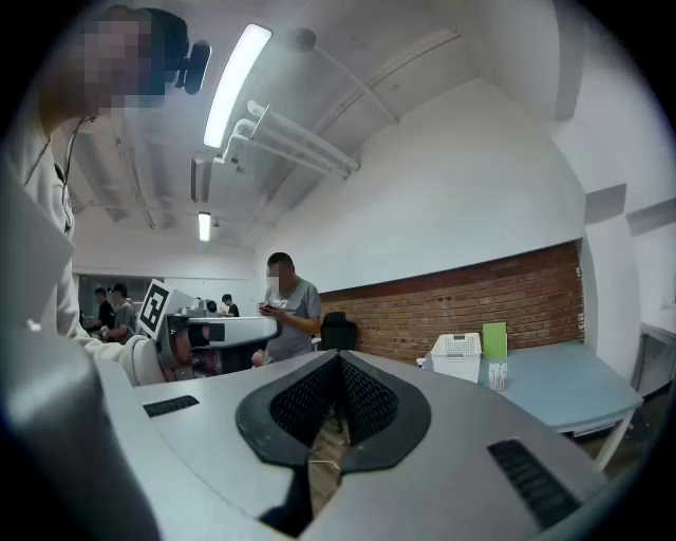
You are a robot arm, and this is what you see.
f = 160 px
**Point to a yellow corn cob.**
No yellow corn cob visible.

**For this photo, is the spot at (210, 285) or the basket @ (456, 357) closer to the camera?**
basket @ (456, 357)

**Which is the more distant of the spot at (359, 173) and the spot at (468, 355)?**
spot at (359, 173)

